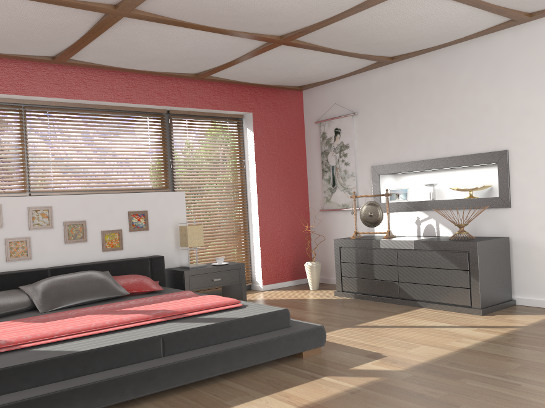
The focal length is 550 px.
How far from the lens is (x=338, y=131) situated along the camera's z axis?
6.45 meters

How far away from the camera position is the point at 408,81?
564cm

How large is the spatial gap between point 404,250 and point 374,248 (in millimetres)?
386

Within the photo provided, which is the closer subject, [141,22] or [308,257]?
[141,22]

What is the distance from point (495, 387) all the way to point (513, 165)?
2.56 m

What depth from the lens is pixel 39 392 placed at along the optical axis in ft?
8.41

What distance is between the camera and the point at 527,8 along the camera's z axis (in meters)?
4.13

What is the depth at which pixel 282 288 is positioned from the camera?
6558mm

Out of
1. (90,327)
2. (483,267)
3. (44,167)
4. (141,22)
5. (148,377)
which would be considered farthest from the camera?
(44,167)

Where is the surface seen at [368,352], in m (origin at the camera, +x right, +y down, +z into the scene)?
(0.63, 0.97, 3.57)

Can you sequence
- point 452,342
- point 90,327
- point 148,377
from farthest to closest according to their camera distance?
point 452,342 > point 90,327 > point 148,377

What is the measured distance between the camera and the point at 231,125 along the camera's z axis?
21.4ft

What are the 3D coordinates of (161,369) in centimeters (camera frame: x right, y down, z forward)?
(-58, 88, 290)

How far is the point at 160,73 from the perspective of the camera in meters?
5.46

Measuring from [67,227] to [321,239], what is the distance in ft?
9.96

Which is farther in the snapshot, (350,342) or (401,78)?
(401,78)

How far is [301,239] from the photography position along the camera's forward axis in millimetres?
6855

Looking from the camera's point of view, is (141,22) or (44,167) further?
(44,167)

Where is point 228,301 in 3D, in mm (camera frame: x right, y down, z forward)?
(-306, 676, 3797)

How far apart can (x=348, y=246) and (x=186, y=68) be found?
93.8 inches

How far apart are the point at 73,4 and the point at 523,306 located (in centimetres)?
423

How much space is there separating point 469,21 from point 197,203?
134 inches

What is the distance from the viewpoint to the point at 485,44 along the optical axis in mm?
4941
